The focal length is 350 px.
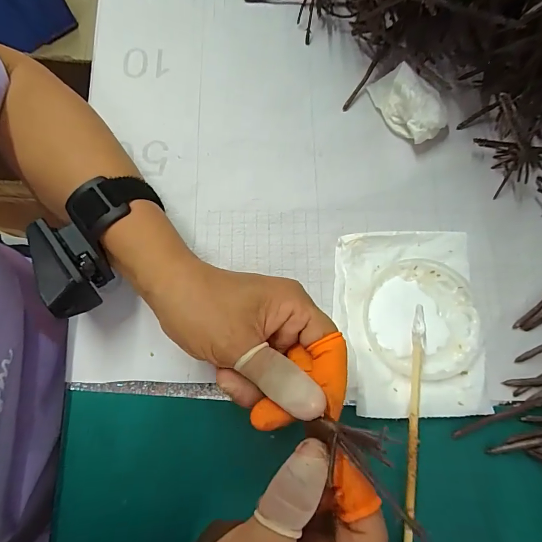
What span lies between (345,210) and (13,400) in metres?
0.271

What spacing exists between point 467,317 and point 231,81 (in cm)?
28.6

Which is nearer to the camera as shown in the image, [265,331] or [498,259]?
[265,331]

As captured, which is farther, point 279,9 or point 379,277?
point 279,9

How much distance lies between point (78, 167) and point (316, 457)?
0.231m

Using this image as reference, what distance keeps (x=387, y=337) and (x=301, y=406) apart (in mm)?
123

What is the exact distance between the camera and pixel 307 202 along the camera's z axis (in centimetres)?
28.9

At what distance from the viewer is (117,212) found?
8.51 inches

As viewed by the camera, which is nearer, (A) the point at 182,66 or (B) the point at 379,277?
(B) the point at 379,277

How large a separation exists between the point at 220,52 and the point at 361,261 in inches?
9.41

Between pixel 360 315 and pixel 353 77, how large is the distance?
21.6cm

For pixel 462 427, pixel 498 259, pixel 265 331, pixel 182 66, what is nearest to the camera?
pixel 265 331

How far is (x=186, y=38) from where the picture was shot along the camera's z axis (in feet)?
1.100

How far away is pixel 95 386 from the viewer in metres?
0.257

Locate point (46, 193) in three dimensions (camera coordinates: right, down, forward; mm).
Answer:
(-156, -54, 246)

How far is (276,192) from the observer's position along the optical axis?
0.293 metres

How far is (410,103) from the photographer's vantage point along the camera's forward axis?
28.5cm

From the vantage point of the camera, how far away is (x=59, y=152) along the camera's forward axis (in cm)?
23.4

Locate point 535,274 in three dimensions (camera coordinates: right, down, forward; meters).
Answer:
(0.210, 0.003, 0.281)

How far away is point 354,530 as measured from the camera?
15.9cm

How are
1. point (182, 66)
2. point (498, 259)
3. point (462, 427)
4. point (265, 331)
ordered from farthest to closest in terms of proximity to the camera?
point (182, 66)
point (498, 259)
point (462, 427)
point (265, 331)

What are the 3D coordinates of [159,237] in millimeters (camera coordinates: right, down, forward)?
(-68, -21, 217)

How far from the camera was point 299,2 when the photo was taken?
33.9 centimetres
